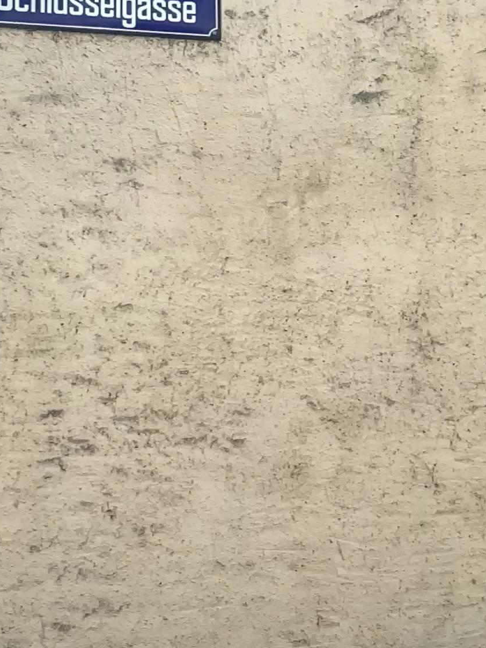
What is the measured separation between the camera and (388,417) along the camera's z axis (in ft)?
11.1

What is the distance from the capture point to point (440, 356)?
3.45 m

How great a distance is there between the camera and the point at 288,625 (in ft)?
10.7

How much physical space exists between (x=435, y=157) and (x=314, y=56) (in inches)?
23.7

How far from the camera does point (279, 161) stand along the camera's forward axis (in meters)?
3.42

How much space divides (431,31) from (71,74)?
1400 millimetres

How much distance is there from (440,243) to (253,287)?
29.2 inches

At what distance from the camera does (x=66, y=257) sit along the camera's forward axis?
10.7 feet

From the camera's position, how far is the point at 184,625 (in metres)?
3.20

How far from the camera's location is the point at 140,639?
3.18 metres

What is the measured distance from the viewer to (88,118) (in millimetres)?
3323

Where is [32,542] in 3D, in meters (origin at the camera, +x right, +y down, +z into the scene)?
(-0.70, 0.73, 3.15)

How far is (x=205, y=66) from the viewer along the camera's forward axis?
11.2ft

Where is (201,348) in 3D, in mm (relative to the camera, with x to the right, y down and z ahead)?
(-146, 84, 3313)

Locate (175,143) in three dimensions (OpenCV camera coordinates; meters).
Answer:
(-0.25, -0.66, 3.36)
